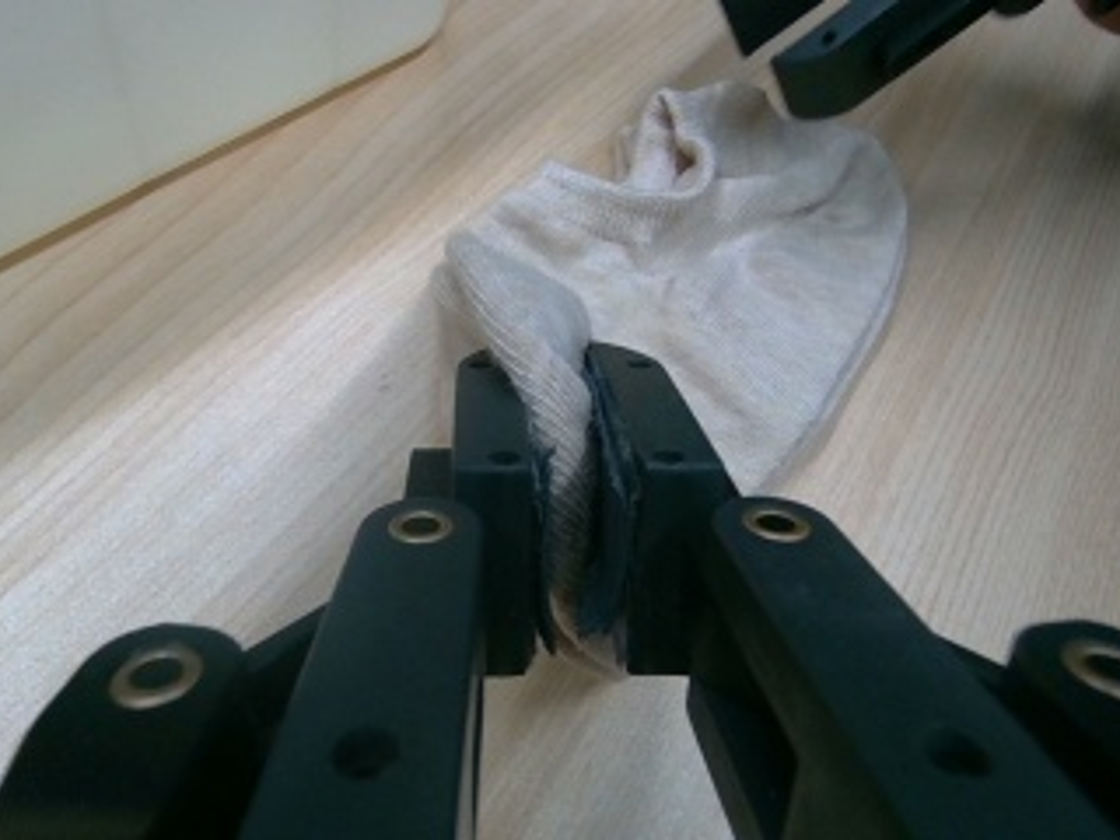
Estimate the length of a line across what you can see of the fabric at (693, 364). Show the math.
Real size ~ 8.7 cm
Endpoints: (515, 192), (792, 459)
Apparent size = sqrt((792 - 515)**2 + (459 - 192)**2) = 385 px
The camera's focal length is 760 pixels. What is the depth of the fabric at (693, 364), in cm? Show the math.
Distance = focal length * real size / apparent size = 760 * 8.7 / 385 = 17.2 cm
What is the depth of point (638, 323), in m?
0.170
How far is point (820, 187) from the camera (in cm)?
19.7
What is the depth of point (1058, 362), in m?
0.189
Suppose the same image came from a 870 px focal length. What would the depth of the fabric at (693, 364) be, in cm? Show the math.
Distance = focal length * real size / apparent size = 870 * 8.7 / 385 = 19.7 cm
